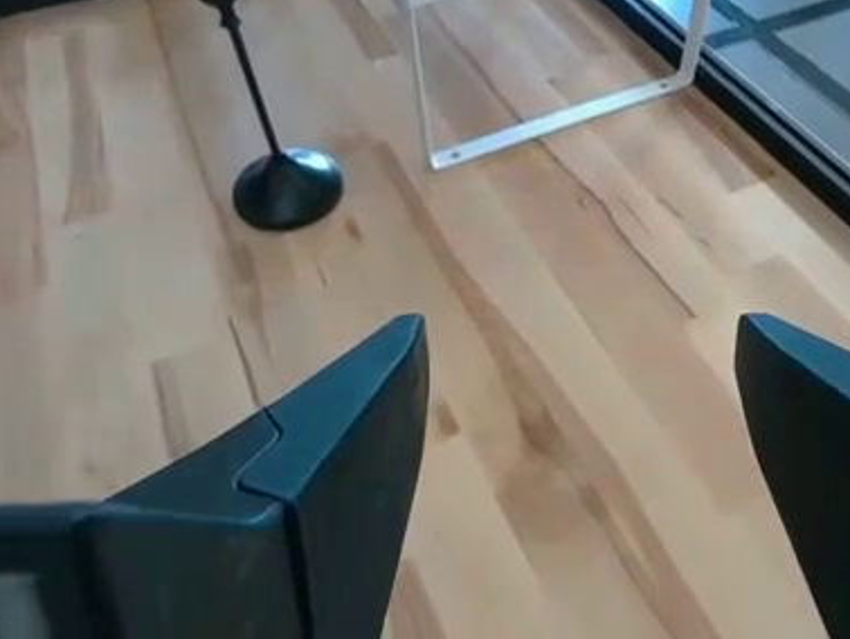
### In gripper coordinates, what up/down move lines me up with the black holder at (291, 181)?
77 mm down.

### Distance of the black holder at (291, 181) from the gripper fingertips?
About 386 mm.

